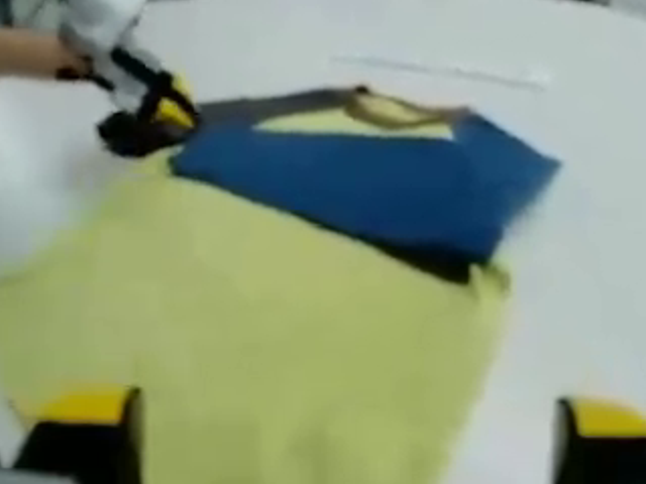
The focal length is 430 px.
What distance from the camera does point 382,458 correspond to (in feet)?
0.559

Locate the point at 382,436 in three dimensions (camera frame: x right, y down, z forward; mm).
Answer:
(26, 90, 178)

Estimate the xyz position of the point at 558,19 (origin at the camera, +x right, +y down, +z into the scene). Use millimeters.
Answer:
(450, -418, 636)

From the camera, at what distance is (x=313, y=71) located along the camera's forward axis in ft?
1.726

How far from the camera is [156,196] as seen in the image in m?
0.354

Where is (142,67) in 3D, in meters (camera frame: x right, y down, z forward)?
(-0.199, -0.185, 0.402)

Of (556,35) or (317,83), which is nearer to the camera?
(317,83)

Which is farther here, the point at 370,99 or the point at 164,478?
the point at 370,99

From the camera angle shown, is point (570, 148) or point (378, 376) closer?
point (378, 376)

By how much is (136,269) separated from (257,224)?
0.096 meters

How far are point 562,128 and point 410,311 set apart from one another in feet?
0.850

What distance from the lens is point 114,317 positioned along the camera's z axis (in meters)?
0.255

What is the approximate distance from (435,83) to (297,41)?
1.011ft

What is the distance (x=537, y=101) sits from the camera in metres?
0.393

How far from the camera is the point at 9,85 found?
0.947 m

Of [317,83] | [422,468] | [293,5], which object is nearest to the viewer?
[422,468]

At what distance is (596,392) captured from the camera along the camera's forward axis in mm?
170

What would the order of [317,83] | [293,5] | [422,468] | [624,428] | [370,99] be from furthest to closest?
[293,5], [317,83], [370,99], [422,468], [624,428]

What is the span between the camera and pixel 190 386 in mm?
212

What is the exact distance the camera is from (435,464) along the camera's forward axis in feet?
0.537

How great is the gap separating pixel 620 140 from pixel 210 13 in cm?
105.4

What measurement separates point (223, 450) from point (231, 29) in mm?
847

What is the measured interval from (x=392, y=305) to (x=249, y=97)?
0.357 meters
